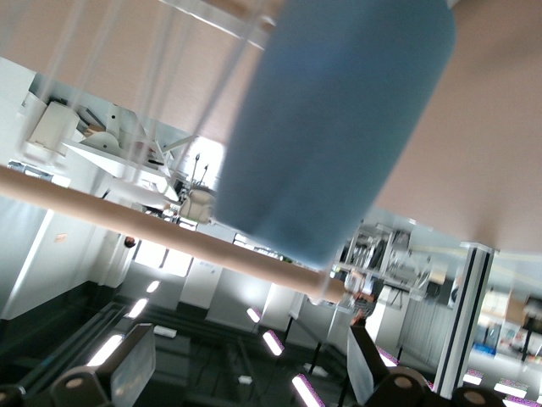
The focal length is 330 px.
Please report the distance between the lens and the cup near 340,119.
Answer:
116 mm.
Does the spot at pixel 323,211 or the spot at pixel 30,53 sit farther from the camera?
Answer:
The spot at pixel 30,53.
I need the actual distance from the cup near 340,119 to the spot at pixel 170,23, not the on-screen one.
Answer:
228 mm.
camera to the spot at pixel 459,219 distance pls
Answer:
578 mm.
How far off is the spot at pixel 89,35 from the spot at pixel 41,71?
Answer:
247 mm.
